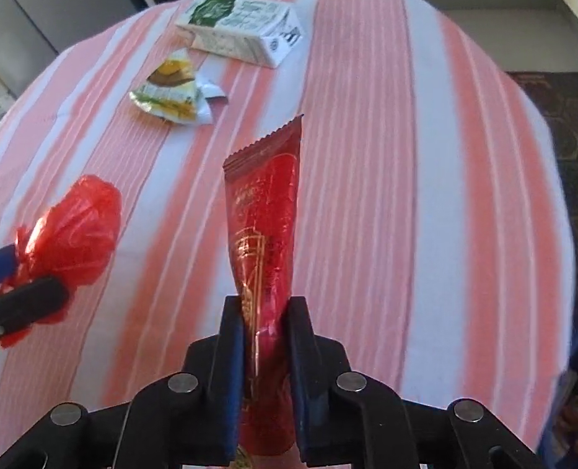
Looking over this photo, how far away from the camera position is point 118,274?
0.759 feet

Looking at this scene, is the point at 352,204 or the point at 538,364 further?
the point at 352,204

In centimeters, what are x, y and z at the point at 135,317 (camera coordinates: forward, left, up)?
(21.4, 9.2, -5.1)

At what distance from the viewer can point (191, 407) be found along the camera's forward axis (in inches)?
2.82

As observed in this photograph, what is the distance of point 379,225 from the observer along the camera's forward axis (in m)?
0.193

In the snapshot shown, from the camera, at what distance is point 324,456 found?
0.221 feet

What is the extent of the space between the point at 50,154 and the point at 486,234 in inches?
14.98

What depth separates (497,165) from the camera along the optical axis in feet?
0.604

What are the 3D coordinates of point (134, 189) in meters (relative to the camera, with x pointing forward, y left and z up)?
(0.263, 0.114, 0.033)

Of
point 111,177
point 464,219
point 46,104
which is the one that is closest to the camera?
point 464,219

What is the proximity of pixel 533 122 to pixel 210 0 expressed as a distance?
291mm

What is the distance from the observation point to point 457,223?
17.9 cm

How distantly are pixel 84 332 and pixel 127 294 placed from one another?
42 millimetres

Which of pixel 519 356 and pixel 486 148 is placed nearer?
pixel 519 356

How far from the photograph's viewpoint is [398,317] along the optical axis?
0.557 ft

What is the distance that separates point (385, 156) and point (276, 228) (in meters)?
0.122

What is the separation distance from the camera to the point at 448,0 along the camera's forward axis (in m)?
0.858

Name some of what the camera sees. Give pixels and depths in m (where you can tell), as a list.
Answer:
- long red snack wrapper [267, 234]: 0.111 m
- red plastic bag [78, 234]
